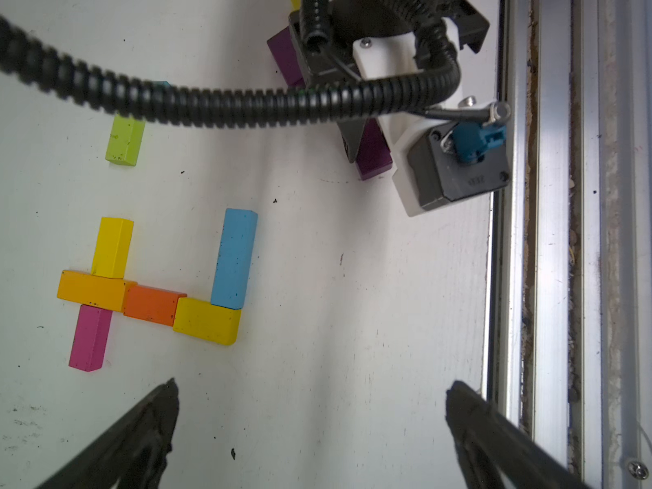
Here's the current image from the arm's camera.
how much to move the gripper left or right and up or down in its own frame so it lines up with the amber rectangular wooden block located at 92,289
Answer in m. left by 0.232 meters, down by 0.085 meters
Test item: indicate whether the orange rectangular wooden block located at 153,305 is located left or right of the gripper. left
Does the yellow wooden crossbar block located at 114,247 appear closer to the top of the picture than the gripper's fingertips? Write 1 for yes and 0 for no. 1
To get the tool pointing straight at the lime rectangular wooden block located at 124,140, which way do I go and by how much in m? left by 0.209 meters, up by 0.044 meters
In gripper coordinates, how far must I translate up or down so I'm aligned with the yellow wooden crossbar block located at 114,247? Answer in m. down by 0.049 meters
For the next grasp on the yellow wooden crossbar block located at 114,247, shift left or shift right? left
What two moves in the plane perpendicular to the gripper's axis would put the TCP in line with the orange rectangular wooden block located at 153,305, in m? left by 0.156 meters, down by 0.087 meters
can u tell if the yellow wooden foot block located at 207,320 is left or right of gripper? left
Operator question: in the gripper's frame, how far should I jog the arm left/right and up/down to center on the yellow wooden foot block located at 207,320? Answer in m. left by 0.097 meters, down by 0.088 meters
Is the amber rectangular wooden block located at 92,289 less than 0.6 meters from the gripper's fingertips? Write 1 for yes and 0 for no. 1
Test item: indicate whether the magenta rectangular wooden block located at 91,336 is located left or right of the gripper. left
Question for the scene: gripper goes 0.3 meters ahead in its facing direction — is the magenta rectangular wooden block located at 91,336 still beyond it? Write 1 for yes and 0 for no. 0
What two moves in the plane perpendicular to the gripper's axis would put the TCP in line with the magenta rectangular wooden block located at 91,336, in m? left by 0.228 meters, down by 0.122 meters
